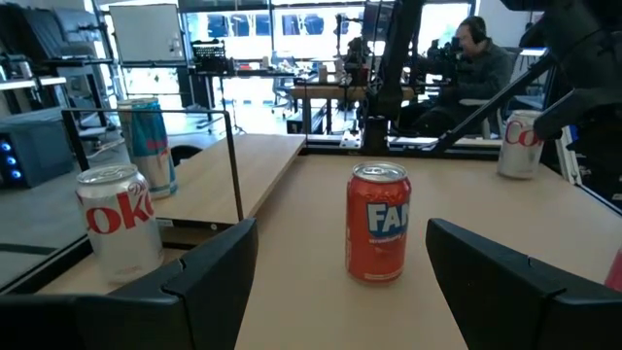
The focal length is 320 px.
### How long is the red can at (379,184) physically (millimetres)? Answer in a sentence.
The real-world length of the red can at (379,184) comes to approximately 129 millimetres.

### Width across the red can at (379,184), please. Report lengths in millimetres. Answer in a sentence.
Measured across, the red can at (379,184) comes to 60 millimetres.

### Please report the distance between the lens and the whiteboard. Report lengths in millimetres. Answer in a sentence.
Measured from the camera, the whiteboard is 3829 millimetres away.

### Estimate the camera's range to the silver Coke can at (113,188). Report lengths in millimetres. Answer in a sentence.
The scene depth at the silver Coke can at (113,188) is 309 millimetres.

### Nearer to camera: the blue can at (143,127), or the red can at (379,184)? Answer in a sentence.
Of the blue can at (143,127) and the red can at (379,184), the one in front from the camera's view is the red can.

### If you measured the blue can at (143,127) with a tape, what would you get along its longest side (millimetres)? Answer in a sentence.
Physically, the blue can at (143,127) is about 131 millimetres in length.

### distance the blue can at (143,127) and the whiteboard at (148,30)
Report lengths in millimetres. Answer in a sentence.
Measured in 3D, the distance from the blue can at (143,127) to the whiteboard at (148,30) is 4262 millimetres.

